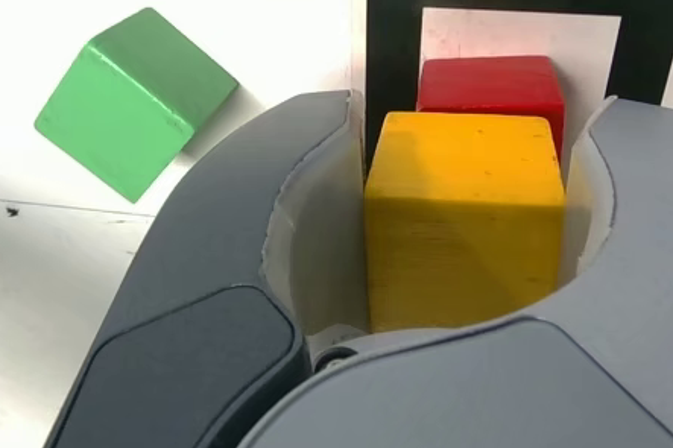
[request] If the small matte red cube at column 486, row 85 is dragged toward the green cube at column 142, row 88, which side of the small matte red cube at column 486, row 85 trails, left or right?
[reply] Right.
[request] Held up as a printed transparency and seen from its printed side, which side of the green cube at column 142, row 88 would the small matte red cube at column 486, row 85 be on, left or right?
[reply] Right.
